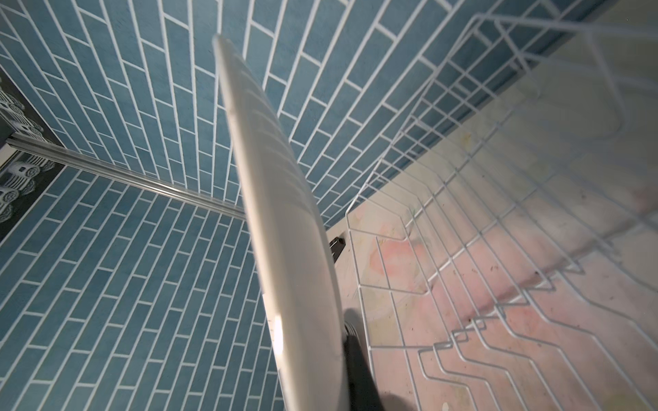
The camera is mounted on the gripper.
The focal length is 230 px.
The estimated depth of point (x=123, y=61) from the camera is 42.8cm.
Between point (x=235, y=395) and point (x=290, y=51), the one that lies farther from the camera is point (x=235, y=395).
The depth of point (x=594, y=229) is 21.7cm.
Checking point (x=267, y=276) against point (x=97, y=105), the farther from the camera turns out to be point (x=97, y=105).
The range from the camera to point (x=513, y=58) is 34.6cm.
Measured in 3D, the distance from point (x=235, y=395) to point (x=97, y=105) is 79.7cm.
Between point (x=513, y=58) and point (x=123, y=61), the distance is 66.4cm.
